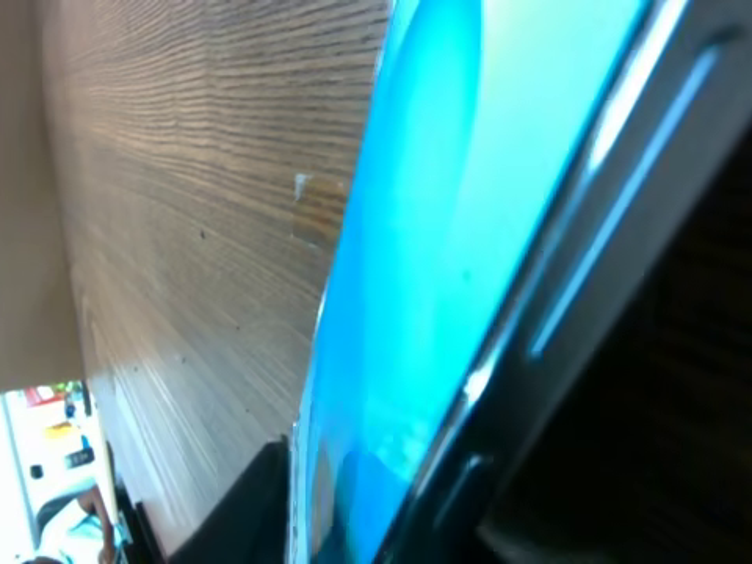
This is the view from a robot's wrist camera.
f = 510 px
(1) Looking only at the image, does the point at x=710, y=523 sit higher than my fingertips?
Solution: No.
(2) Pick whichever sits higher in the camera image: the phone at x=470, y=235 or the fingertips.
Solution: The phone at x=470, y=235.
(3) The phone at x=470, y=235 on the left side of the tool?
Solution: No.
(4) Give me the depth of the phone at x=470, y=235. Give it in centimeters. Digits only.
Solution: 6.4
